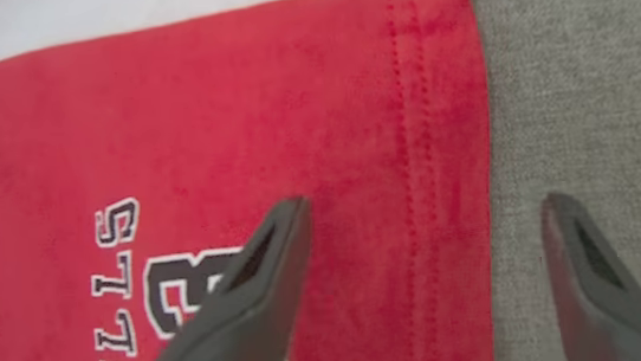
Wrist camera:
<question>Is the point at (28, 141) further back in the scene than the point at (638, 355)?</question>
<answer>Yes.</answer>
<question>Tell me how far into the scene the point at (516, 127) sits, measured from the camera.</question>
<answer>0.112 m.</answer>
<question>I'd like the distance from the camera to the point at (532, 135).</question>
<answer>0.110 m.</answer>
